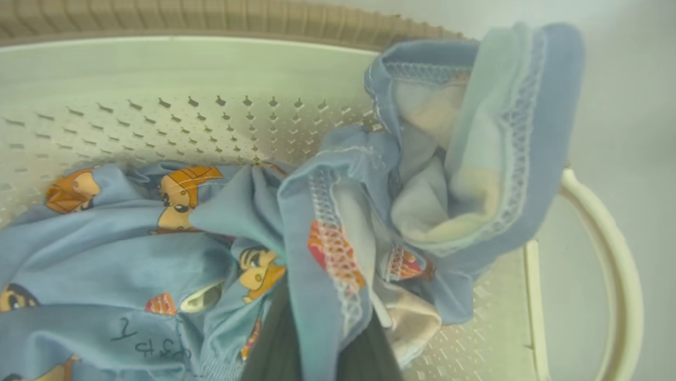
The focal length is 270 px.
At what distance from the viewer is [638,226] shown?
0.987 feet

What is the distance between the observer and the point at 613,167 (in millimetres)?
302

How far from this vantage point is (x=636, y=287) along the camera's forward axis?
10.4cm

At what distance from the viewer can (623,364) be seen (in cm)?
10.9

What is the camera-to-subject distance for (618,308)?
10.8cm

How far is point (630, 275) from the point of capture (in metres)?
0.106
